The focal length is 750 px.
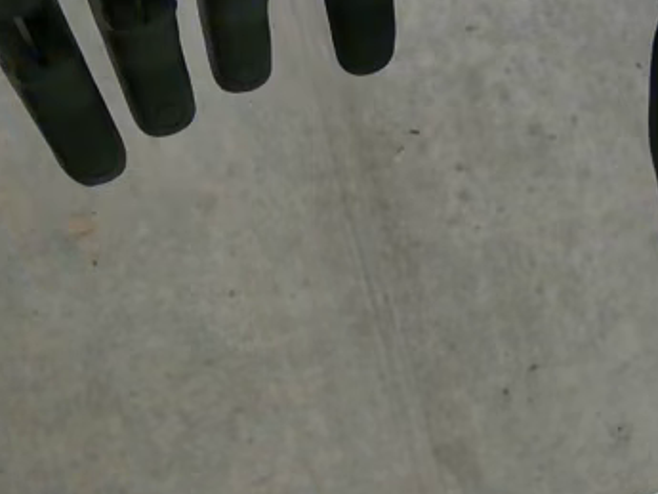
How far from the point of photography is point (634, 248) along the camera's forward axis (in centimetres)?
77.9

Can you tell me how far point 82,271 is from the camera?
0.679 metres

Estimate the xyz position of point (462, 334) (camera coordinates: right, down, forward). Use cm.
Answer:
(13.3, 8.8, 73.5)

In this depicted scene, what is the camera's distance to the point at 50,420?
0.658m

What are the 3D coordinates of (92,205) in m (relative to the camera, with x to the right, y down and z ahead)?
(-0.210, -0.036, 0.688)

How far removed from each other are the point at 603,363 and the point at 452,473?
0.199 meters

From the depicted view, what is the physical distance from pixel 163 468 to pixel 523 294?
388 millimetres

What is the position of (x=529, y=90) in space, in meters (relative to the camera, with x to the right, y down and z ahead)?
(0.206, -0.160, 0.778)

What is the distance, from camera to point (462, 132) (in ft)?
2.492

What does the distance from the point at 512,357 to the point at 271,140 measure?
318mm

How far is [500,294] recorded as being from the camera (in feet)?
2.449

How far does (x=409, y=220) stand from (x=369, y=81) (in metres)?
0.140

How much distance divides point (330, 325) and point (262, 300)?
0.226ft

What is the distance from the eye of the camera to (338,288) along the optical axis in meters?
0.718

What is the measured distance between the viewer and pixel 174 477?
2.199 ft

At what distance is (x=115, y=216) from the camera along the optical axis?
690 mm

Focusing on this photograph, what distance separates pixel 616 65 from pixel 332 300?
0.397 meters

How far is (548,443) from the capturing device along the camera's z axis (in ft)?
2.418
